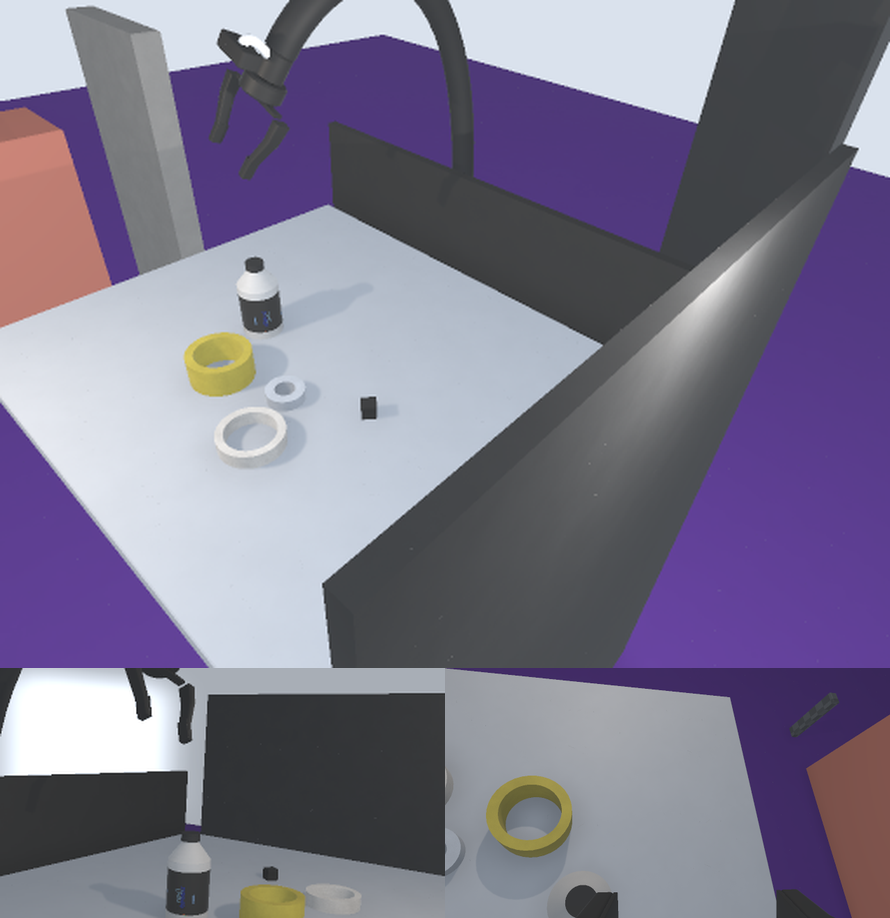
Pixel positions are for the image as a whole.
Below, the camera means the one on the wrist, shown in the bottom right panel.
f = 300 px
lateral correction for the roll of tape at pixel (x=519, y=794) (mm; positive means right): -228
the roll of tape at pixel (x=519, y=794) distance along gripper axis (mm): 256
